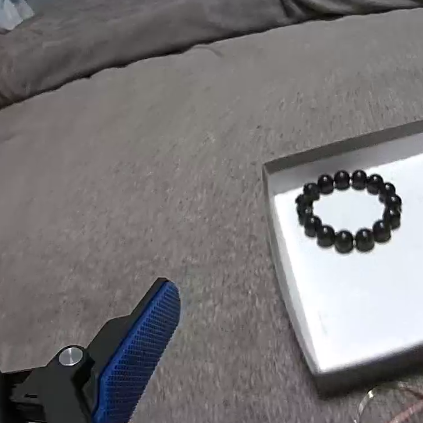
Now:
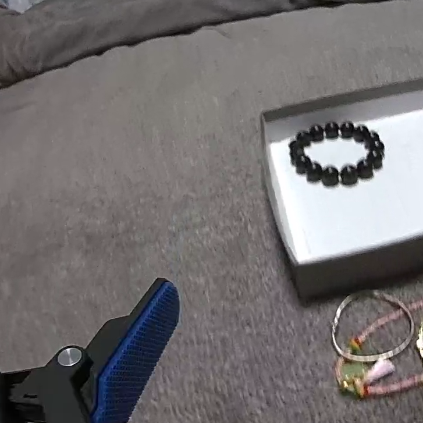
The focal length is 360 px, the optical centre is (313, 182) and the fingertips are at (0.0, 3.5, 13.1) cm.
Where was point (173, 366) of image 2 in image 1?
out of view
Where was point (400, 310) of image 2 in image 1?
out of view
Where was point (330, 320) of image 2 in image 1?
[352, 415]
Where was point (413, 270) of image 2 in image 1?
out of view
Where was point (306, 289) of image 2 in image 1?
[326, 387]
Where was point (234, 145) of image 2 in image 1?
[234, 196]
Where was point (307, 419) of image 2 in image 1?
out of view
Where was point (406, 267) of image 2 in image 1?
out of view
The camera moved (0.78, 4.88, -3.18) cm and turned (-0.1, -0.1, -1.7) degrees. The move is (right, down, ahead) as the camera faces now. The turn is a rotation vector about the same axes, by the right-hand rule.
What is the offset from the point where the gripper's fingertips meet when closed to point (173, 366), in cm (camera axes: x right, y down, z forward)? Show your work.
In image 1: out of view, so can't triangulate
Depth ~ 18.3 cm
Right of the camera ~ -8.4 cm
Down from the camera ~ 11.0 cm
From the fingertips = (right, down, depth) - fingertips = (-8.4, 11.0, 18.3) - (0.0, 3.5, 13.1) = (-8.4, 7.5, 5.2) cm
Between the fingers? no
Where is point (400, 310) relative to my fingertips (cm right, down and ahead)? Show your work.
In image 1: out of view, so can't triangulate
Depth ~ 20.0 cm
Right of the camera ~ 5.1 cm
Down from the camera ~ 7.6 cm
From the fingertips = (right, down, depth) - fingertips = (5.1, 7.6, 20.0) - (0.0, 3.5, 13.1) = (5.1, 4.1, 6.9) cm
Between the fingers? no
